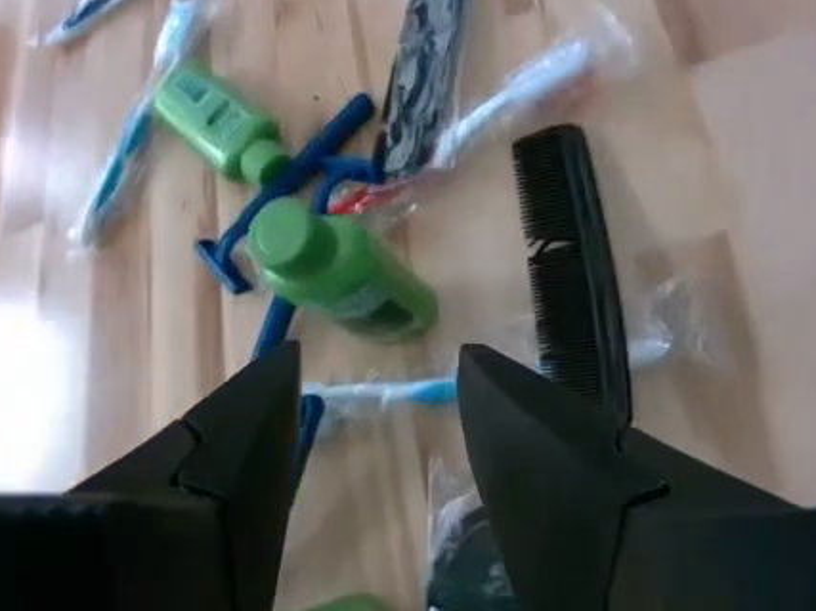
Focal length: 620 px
Input: The green bottle near 327,266 vs the small black comb, which is nearer the lens?
a) the green bottle
b) the small black comb
Output: a
Input: How much distance lies between the green bottle near 327,266 and the small black comb near 578,308, point to point?
a) 335 millimetres
b) 99 millimetres
c) 182 millimetres
d) 54 millimetres
Output: b
Input: I'm curious how wide the green bottle near 327,266 is.
a) 51 millimetres
b) 29 millimetres
c) 16 millimetres
Output: b
